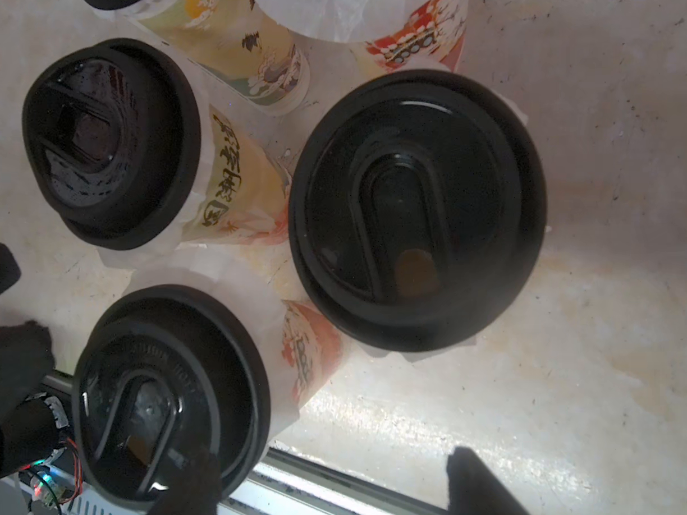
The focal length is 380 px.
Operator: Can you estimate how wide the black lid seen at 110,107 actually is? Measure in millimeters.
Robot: It's about 80 mm across.
